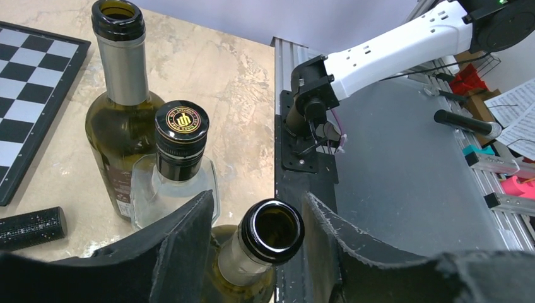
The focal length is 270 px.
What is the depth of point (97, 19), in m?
0.153
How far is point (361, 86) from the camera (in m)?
0.424
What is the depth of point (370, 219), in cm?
49.1
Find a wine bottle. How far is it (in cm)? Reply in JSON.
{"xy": [119, 118], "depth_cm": 21.3}
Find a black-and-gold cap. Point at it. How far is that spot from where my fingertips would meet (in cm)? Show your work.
Where the fingertips would meet: at (257, 198), depth ≈ 14.8 cm
Black-and-gold cap: at (183, 121), depth ≈ 14.8 cm
Ahead = object depth - fingertip depth = 14.8 - 14.8 = 0.0 cm
Right of the fingertips ≈ -4.0 cm
Down from the fingertips ≈ -4.2 cm
Total distance = √(ahead² + right² + down²) = √(0.0² + (-4.0)² + (-4.2)²) = 5.8 cm
